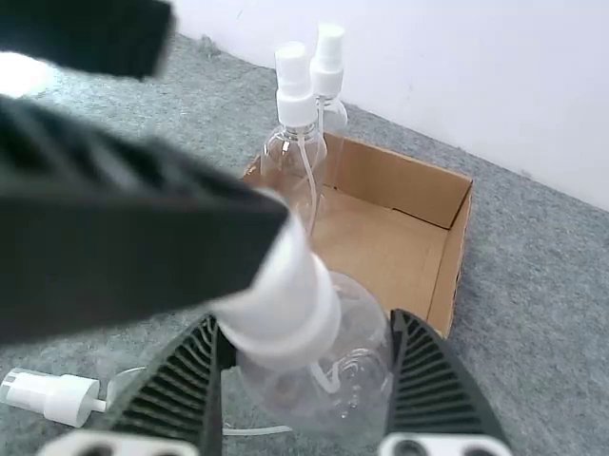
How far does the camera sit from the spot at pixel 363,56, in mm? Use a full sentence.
In camera coordinates, the spot at pixel 363,56 has a depth of 555 millimetres.
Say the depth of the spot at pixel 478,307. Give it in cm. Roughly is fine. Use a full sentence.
The spot at pixel 478,307 appears at a camera distance of 38 centimetres.
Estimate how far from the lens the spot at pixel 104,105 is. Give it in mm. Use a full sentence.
In this image, the depth of the spot at pixel 104,105 is roughly 523 millimetres.
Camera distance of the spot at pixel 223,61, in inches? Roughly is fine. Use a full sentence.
The spot at pixel 223,61 has a depth from the camera of 25 inches.
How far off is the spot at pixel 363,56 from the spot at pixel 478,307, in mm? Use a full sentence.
The straight-line distance between the spot at pixel 478,307 and the spot at pixel 363,56 is 350 millimetres.
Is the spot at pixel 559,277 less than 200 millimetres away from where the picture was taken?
no
